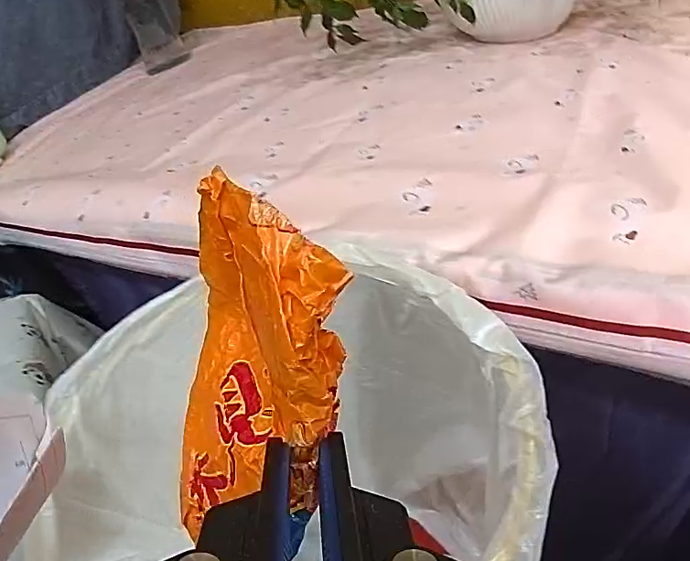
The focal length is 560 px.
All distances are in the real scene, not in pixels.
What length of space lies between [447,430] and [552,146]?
192 mm

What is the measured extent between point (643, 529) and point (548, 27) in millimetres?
539

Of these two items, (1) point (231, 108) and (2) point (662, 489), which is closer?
(2) point (662, 489)

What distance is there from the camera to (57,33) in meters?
1.028

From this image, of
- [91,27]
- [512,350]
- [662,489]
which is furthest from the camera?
[91,27]

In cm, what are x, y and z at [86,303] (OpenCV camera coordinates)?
(-42.5, 3.4, 87.0)

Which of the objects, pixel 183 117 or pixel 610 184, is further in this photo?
pixel 183 117

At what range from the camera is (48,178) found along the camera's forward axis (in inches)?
24.04

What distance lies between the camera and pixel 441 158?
0.375m

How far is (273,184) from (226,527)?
33.3 cm

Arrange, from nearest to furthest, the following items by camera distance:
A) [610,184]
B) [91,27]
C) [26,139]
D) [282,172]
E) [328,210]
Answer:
[610,184], [328,210], [282,172], [26,139], [91,27]

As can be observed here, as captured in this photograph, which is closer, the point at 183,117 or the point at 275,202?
the point at 275,202

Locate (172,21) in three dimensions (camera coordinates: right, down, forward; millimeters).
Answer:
(-343, -537, 1043)

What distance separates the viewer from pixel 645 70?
420 millimetres

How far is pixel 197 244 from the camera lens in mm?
376

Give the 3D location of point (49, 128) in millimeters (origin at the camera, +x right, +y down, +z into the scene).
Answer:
(-549, -295, 942)

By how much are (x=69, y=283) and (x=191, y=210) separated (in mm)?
590

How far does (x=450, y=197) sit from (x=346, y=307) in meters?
0.088

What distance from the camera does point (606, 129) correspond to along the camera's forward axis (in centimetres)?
34.8

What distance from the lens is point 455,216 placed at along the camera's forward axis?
304 millimetres

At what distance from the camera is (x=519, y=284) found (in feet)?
0.821

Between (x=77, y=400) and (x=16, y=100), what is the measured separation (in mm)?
1012

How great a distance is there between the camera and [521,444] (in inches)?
7.53
